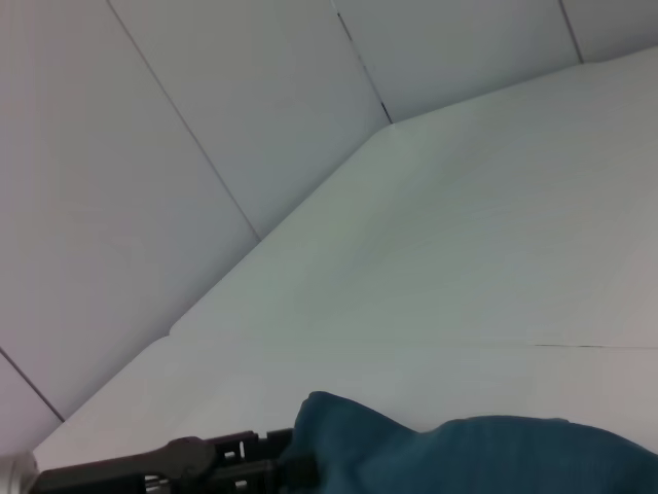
lens-to-surface at column 124, row 449 distance:
63.0 centimeters
depth excess of the surface at column 511, row 42 over the surface at column 34, row 386:
17.3 centimeters
closer: the surface at column 433, row 462 or the surface at column 96, row 186:
the surface at column 433, row 462
estimated depth of the surface at column 15, row 378:
76.0 centimeters
distance between the surface at column 124, row 449 and the surface at column 34, row 386:
21.7 centimeters
estimated depth of the surface at column 602, row 135:
67.7 centimeters
the surface at column 433, row 462 / the surface at column 96, row 186 distance:
61.6 centimeters
